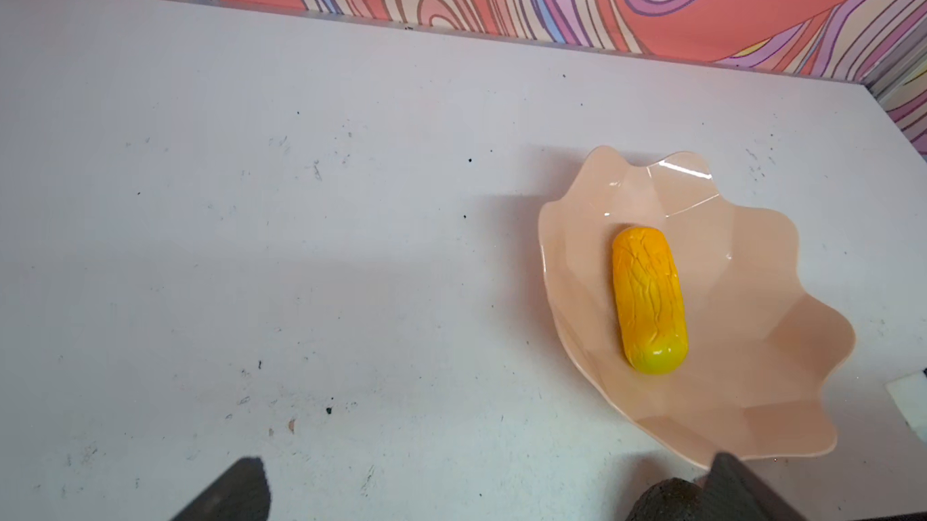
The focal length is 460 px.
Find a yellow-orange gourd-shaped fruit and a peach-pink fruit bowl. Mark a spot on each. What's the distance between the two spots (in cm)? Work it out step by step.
Yellow-orange gourd-shaped fruit: pixel (648, 292), depth ≈ 35.1 cm
Peach-pink fruit bowl: pixel (739, 402), depth ≈ 34.3 cm
Offset across the image ≈ 10.0 cm
Depth offset = 35.1 - 34.3 = 0.8 cm
Distance = √(offset across the image² + depth offset²) = √(10.0² + 0.8²) = 10.0 cm
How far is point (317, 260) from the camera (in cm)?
35.7
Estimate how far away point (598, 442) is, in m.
0.327
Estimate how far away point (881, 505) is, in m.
0.346
